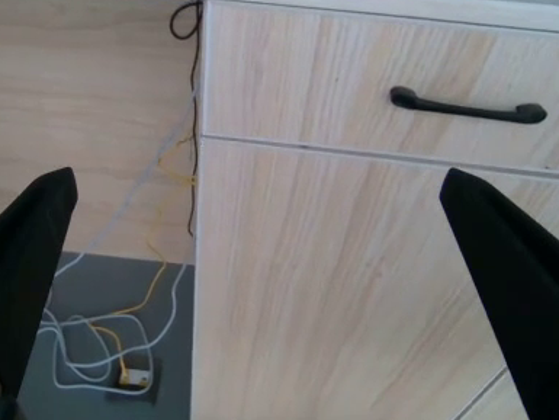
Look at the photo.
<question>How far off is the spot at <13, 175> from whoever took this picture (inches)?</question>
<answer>Estimated at 45.1 inches.</answer>
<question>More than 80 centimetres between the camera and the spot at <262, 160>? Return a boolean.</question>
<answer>False</answer>
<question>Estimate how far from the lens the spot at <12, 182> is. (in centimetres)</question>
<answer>Looks like 116.0 centimetres.</answer>
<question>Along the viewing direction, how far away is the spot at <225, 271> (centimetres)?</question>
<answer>Approximately 60.9 centimetres.</answer>
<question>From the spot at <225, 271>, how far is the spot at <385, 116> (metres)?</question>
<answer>It comes to 0.278 metres.</answer>
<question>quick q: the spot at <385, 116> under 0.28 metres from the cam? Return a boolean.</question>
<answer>False</answer>
